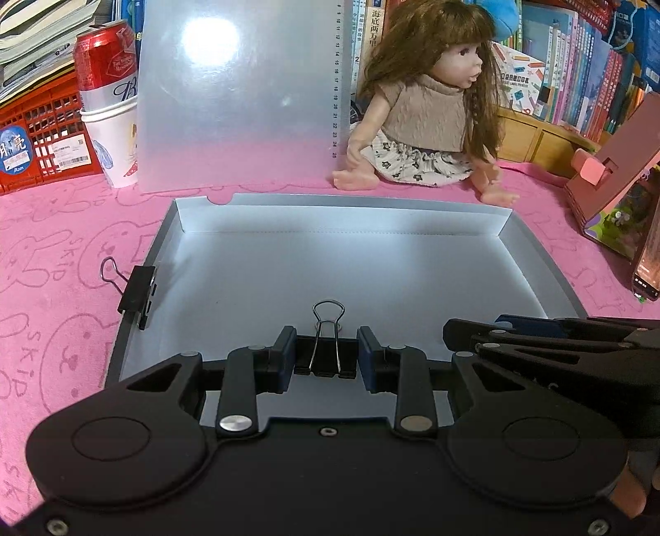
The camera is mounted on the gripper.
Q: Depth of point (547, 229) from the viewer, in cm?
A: 30.5
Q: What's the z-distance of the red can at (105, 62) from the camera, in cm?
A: 17.8
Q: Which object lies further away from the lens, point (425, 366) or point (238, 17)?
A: point (238, 17)
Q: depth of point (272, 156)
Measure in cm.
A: 29.5
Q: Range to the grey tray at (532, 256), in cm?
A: 22.8
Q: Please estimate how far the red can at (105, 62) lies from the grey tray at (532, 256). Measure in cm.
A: 42.2
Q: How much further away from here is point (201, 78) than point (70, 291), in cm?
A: 7.1
